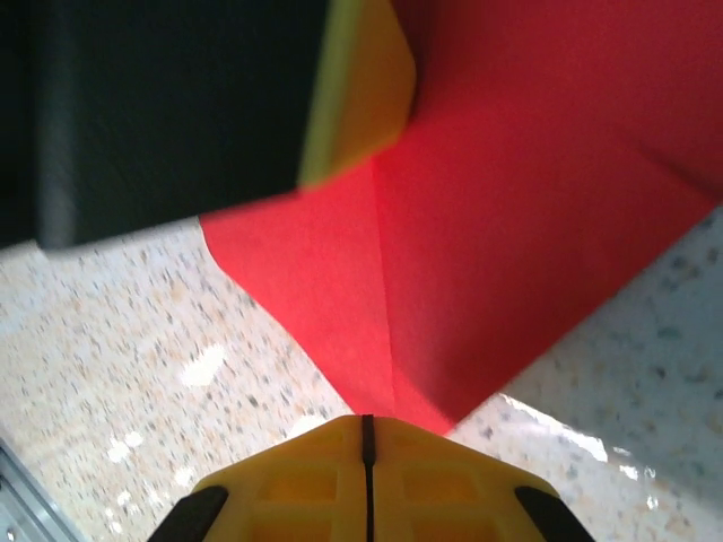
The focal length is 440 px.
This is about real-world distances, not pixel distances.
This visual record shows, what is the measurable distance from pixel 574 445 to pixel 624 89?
7.3 centimetres

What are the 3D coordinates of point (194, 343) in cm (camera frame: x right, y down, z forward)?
(-6.1, 2.5, 16.0)

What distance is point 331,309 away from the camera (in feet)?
0.406

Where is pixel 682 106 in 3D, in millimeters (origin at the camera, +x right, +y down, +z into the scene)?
(54, -28, 74)

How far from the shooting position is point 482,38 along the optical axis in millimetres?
87

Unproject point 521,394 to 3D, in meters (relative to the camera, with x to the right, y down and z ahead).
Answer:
(0.036, 0.027, 0.101)

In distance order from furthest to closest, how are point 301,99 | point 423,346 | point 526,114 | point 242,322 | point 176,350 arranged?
point 176,350
point 242,322
point 423,346
point 526,114
point 301,99

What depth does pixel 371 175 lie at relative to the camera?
10.7 centimetres

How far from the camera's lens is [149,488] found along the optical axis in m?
0.206

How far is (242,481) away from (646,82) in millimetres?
92

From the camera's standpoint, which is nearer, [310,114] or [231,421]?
[310,114]

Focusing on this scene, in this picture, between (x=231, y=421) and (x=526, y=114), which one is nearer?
(x=526, y=114)

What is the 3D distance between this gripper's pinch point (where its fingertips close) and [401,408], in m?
0.028

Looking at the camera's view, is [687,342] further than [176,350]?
No

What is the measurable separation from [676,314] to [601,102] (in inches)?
1.63

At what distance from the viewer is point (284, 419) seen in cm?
14.5

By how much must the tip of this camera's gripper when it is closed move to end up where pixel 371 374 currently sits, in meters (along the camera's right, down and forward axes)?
(0.001, -0.007, 0.029)

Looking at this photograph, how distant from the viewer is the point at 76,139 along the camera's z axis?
0.052 metres

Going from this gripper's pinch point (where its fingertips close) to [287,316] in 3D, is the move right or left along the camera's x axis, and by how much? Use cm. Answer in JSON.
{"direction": "left", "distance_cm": 2.4}

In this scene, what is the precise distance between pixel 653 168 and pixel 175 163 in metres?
0.079

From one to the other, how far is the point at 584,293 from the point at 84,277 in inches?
7.67

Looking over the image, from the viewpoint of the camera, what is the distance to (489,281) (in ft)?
0.322

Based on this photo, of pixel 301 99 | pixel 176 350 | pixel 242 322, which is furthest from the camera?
pixel 176 350

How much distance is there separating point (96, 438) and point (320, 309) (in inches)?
6.86

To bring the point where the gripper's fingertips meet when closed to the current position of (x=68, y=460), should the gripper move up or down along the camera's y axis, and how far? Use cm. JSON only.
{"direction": "down", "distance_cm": 7.1}

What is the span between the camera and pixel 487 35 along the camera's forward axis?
0.086 metres

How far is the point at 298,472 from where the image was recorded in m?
0.069
